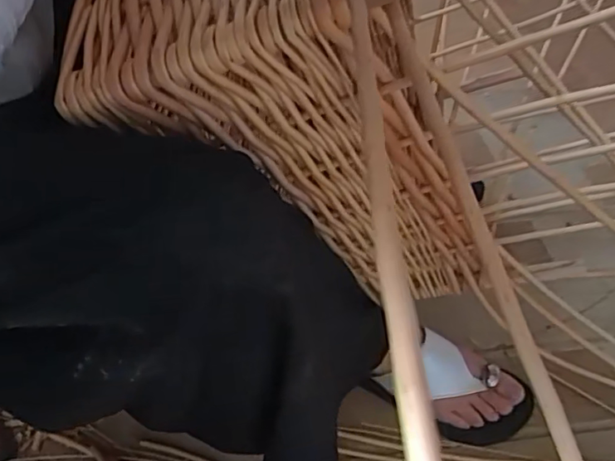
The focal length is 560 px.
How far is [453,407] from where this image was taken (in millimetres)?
648

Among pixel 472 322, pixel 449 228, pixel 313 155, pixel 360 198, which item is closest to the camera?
pixel 313 155

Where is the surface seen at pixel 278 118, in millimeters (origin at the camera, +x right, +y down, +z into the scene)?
(-17, -65, 323)

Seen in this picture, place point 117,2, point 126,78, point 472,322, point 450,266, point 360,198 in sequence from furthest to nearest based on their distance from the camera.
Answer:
point 472,322
point 450,266
point 360,198
point 117,2
point 126,78

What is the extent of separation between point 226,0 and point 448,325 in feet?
1.869

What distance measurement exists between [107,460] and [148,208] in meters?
0.364

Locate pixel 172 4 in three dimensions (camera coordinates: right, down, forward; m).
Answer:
(-0.075, -0.127, 0.300)

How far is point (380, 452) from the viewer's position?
0.632 meters

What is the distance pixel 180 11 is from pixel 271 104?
71mm

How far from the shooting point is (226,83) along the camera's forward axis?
0.284 metres

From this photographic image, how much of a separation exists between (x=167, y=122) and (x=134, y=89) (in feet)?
0.121

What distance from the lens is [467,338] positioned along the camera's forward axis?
0.749 meters

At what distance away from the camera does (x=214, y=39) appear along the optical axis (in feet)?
0.859

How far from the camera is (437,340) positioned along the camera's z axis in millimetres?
647

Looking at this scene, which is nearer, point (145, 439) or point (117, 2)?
point (117, 2)

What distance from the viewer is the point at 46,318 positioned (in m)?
0.293

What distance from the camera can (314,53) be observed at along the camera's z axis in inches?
10.60

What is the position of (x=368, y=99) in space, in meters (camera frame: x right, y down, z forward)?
(0.033, -0.074, 0.317)

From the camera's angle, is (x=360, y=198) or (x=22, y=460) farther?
(x=22, y=460)

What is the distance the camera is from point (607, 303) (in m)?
0.960

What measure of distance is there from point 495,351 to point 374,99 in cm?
51.8

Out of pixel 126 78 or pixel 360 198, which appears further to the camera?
pixel 360 198

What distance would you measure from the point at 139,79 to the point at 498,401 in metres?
0.535
